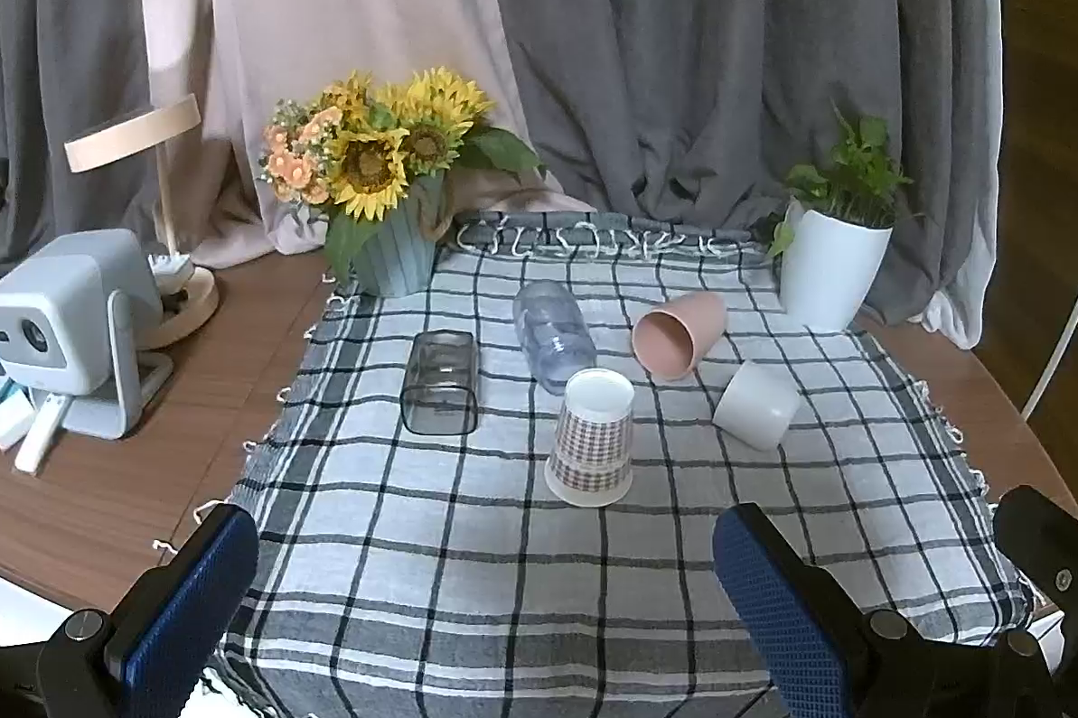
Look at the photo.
The white cup at <754, 404> — depth (millimetres)?
=> approximately 435 mm
The checked paper cup at <590, 438> — depth (millimetres)?
=> approximately 389 mm
The plaid cloth — depth (millimetres)?
=> approximately 390 mm
The sunflower vase — depth (millimetres)?
=> approximately 643 mm
The white potted plant — depth (millimetres)?
=> approximately 551 mm
The projector — depth (millimetres)?
=> approximately 397 mm
need distance the pink cup at <681, 334> to the sunflower vase at <392, 252>
I need it in millimetres.
=> approximately 341 mm
